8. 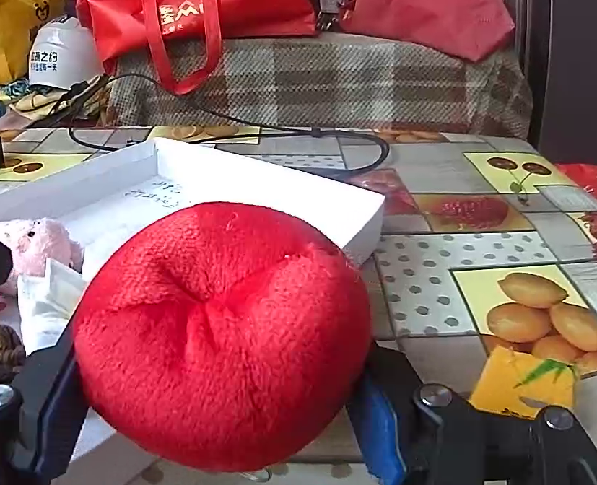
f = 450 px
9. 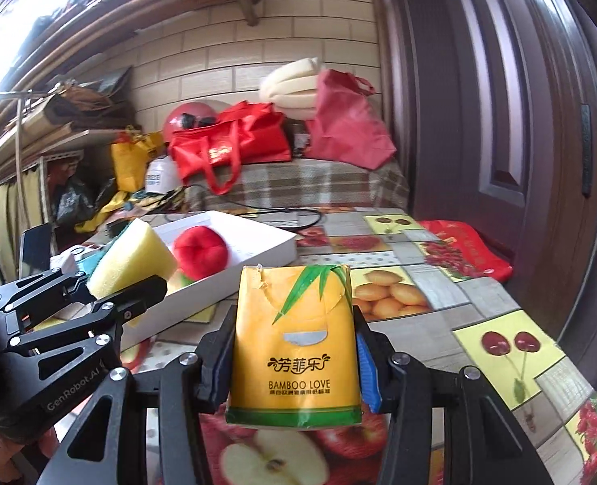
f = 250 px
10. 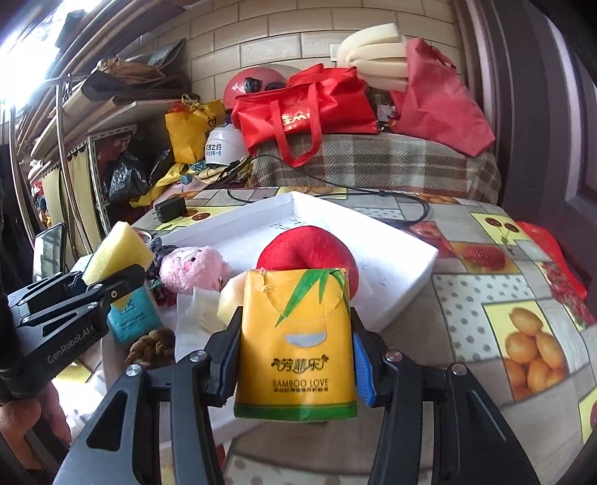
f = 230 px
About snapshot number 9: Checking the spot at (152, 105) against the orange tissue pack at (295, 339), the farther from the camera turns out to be the spot at (152, 105).
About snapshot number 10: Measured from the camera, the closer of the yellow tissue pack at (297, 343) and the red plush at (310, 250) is the yellow tissue pack.
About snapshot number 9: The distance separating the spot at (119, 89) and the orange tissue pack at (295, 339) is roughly 139.9 cm.
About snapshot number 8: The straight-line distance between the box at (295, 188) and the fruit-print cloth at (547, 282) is 21.4 cm.
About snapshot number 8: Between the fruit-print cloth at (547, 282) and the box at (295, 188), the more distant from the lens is the box.
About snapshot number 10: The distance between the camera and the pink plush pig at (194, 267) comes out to 20.0 cm.
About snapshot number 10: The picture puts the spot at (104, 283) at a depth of 11.5 cm.
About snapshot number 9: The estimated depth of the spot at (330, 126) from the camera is 69.7 cm.
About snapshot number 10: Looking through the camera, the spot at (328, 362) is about 8.3 cm away.
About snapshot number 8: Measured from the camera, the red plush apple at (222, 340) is 8.1 cm away.
